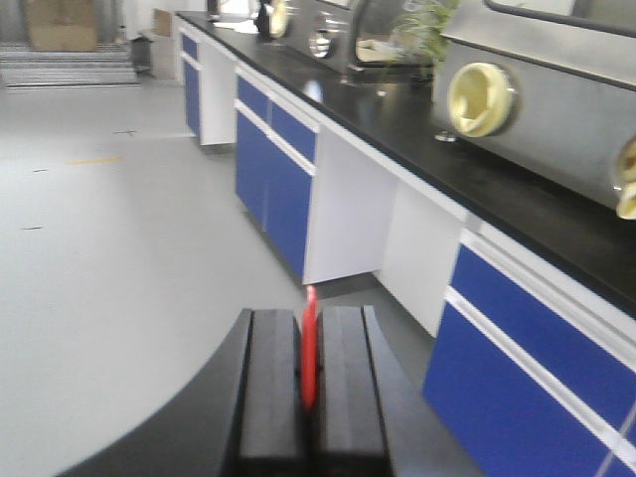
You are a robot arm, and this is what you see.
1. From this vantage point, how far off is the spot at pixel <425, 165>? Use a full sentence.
The z-distance from the camera to the spot at pixel <425, 165> is 1.03 meters.
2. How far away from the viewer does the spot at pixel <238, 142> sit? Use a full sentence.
The spot at pixel <238, 142> appears at a camera distance of 2.15 meters.
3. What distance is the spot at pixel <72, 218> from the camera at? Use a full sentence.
The spot at pixel <72, 218> has a depth from the camera of 2.12 meters.
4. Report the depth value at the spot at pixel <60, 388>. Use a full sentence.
The spot at pixel <60, 388> sits 1.34 meters from the camera.
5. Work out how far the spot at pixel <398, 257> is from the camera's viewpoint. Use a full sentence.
The spot at pixel <398, 257> sits 1.75 meters from the camera.
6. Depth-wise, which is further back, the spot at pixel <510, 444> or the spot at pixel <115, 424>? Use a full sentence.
Looking at the spot at pixel <510, 444> and the spot at pixel <115, 424>, the one further back is the spot at pixel <115, 424>.
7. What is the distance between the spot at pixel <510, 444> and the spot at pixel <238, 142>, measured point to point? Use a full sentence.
A straight line from the spot at pixel <510, 444> to the spot at pixel <238, 142> would be 1.60 meters long.
